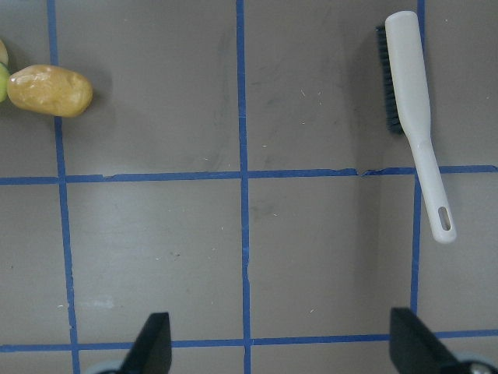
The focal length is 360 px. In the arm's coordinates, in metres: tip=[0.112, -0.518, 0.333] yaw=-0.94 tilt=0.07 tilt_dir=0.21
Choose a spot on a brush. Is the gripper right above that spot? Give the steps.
Brush: pixel (413, 86)
Going straight down, the gripper lands at: (255, 220)
Error right in the image ≈ 0.190 m
Error up in the image ≈ 0.162 m
Image right, in the arm's axes = (cos(yaw), sin(yaw)) = (cos(-0.94), sin(-0.94)) = (0.590, -0.808)
Image up, in the arm's axes = (-sin(yaw), cos(yaw)) = (0.808, 0.590)
Move = error right * image right + error up * image up = 0.190 * (0.590, -0.808) + 0.162 * (0.808, 0.590) = (0.243, -0.058) m
Target = tip + move = (0.112, -0.518) + (0.243, -0.058) = (0.355, -0.576) m
Length of the move = sqrt(0.243^2 + (-0.058)^2) = 0.250 m
Lined up (within 0.02 m)? 0.250 >= 0.02, so no
